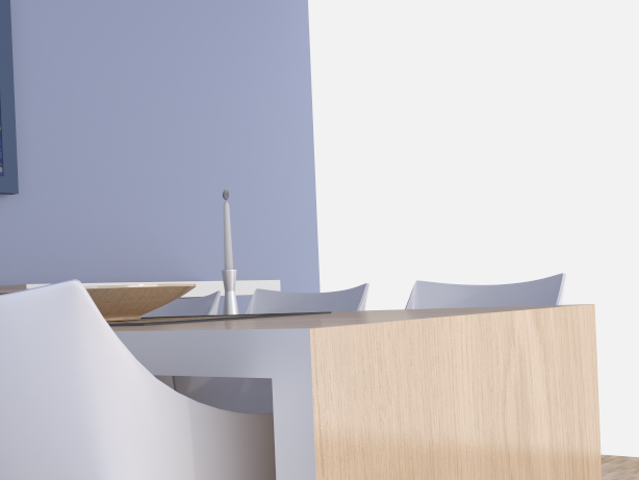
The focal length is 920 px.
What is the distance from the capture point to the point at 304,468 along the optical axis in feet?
3.94

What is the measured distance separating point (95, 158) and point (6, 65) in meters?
0.55

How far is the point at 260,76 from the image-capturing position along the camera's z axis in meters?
4.79

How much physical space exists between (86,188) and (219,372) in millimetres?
2712

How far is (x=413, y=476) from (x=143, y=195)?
2.92m

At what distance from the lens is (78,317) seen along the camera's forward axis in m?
1.12

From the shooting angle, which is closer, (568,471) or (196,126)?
(568,471)

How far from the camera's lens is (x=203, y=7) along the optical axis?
4490 mm

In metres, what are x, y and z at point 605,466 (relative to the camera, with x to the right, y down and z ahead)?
(1.19, 0.95, 3.78)

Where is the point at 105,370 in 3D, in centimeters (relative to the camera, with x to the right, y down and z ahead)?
(-27, 16, 114)

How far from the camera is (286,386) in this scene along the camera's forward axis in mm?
1223

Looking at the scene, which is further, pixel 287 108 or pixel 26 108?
pixel 287 108

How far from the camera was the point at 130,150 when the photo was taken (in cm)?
406

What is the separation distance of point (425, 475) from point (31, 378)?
0.61 meters

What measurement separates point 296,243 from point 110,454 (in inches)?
149

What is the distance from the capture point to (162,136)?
4213mm

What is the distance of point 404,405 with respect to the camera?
1368 mm

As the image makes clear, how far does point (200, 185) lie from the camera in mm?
4379

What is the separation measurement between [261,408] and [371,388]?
1515 millimetres

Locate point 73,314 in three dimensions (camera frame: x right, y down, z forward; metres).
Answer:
(-0.30, 0.09, 1.12)

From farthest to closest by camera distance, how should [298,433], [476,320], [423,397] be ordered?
[476,320] > [423,397] > [298,433]

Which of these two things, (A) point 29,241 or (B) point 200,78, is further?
(B) point 200,78

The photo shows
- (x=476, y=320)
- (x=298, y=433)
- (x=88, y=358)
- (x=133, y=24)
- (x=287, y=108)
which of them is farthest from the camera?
(x=287, y=108)
